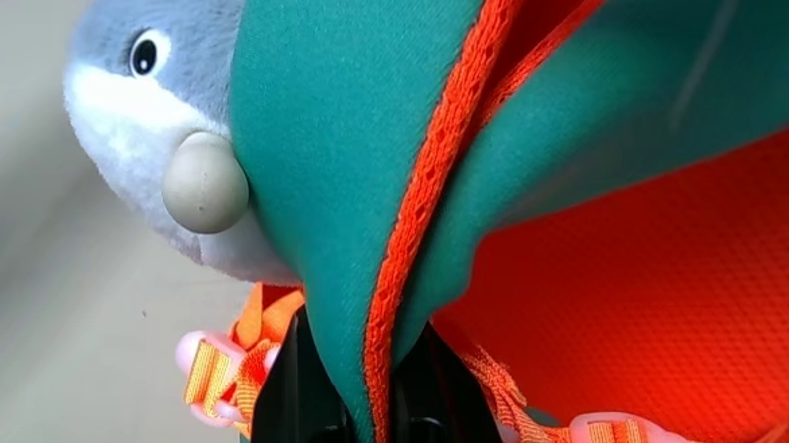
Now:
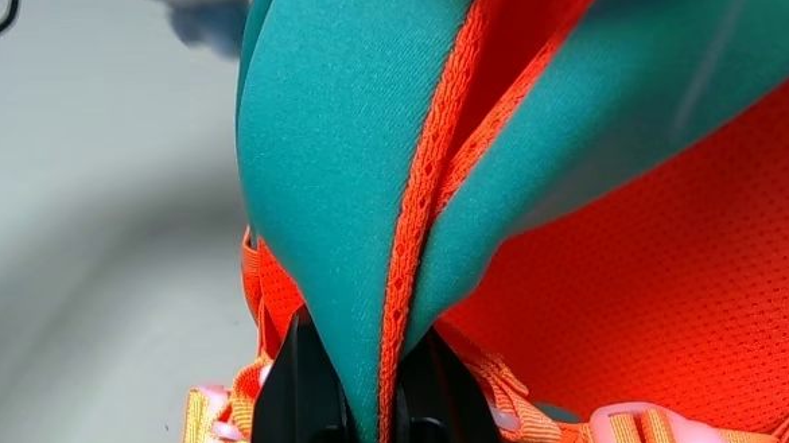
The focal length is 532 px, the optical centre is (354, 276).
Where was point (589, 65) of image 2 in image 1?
moved
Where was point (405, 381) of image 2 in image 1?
on the gripper
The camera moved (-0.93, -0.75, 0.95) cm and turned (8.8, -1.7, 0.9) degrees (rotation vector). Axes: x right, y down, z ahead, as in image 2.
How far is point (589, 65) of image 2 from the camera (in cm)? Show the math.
Match in image 1: it moved, so can't triangulate
Depth: about 7.3 cm
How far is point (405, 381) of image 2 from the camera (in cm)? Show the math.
Match in image 1: it moves with the camera, so can't triangulate
Depth: about 9.2 cm
